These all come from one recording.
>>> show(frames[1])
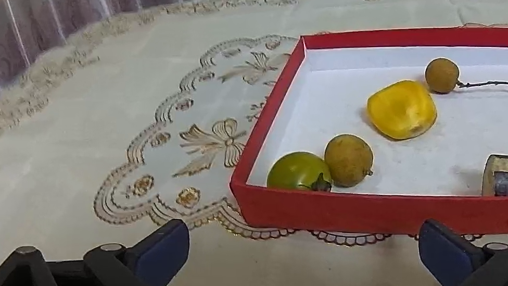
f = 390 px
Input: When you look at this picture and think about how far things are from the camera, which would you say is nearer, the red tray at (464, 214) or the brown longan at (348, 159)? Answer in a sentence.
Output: Looking at the red tray at (464, 214) and the brown longan at (348, 159), what sits nearer the lens is the red tray.
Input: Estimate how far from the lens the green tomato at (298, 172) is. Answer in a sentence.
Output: The green tomato at (298, 172) lies at roughly 20 cm from the camera.
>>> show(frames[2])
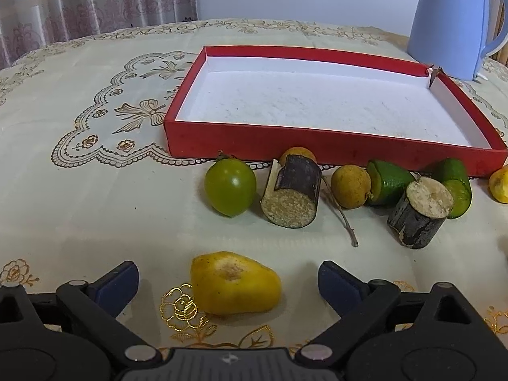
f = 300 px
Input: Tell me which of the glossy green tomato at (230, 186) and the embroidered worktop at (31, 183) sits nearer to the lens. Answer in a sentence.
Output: Checking the glossy green tomato at (230, 186) against the embroidered worktop at (31, 183), the one with less depth is the glossy green tomato.
